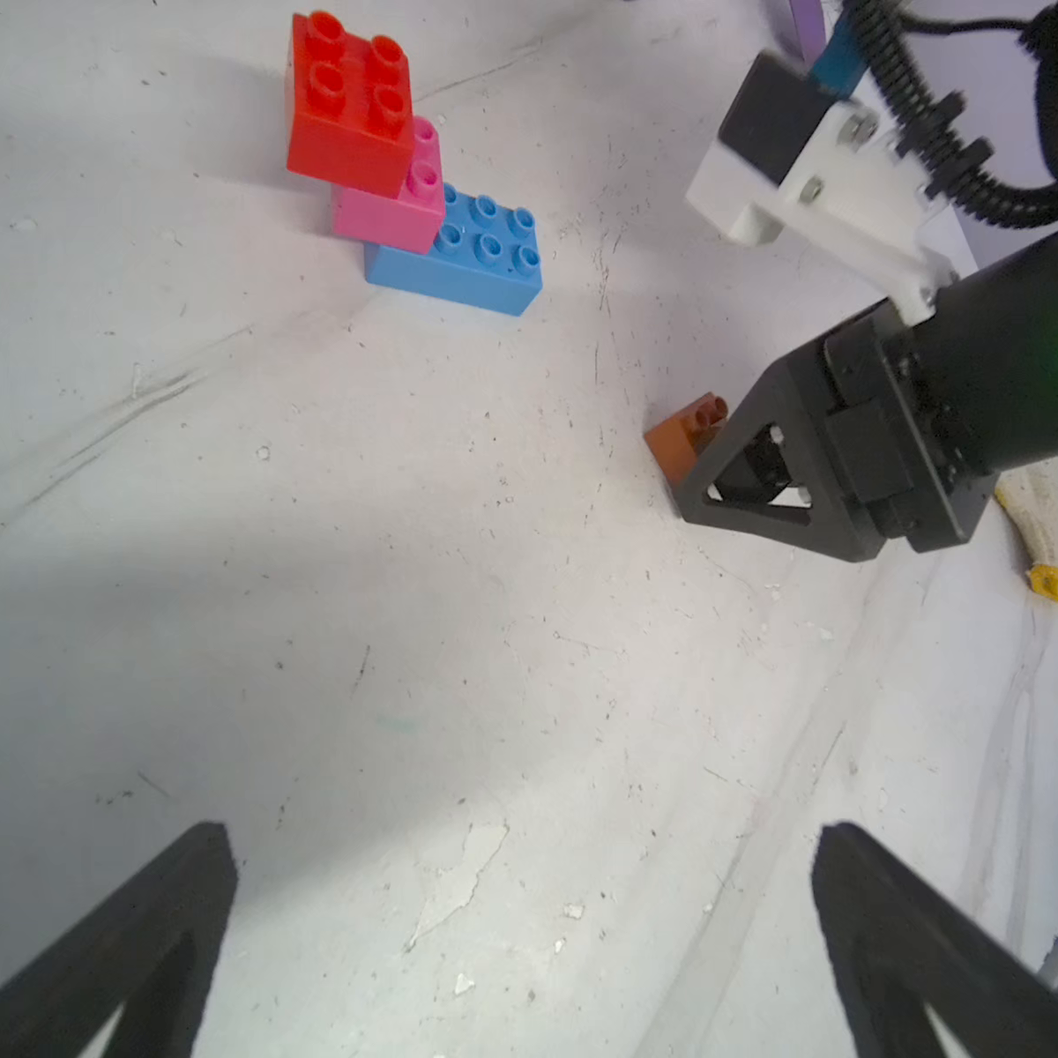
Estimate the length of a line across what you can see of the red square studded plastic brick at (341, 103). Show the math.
Real size ≈ 3.2 cm
Opposite edges: (289, 103), (410, 105)
Size in the image = sqrt((410 - 289)^2 + (105 - 103)^2) = 121 px
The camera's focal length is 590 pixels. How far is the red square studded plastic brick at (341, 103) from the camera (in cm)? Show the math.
Depth = focal length * real size / size in the image = 590 * 3.2 / 121 = 15.6 cm
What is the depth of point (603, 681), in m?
0.217
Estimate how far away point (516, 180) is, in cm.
26.7
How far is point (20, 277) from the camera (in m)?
0.159
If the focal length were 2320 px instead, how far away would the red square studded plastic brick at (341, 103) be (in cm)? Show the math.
Depth = focal length * real size / size in the image = 2320 * 3.2 / 121 = 61.4 cm
